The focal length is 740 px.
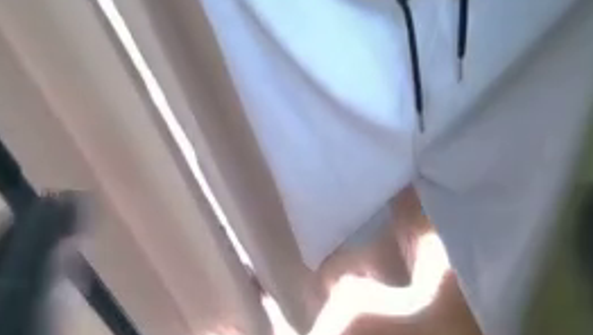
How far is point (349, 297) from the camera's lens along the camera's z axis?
1.317 metres

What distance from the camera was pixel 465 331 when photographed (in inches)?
48.91

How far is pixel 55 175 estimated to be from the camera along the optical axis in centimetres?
95.8

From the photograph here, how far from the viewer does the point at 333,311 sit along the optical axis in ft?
4.370
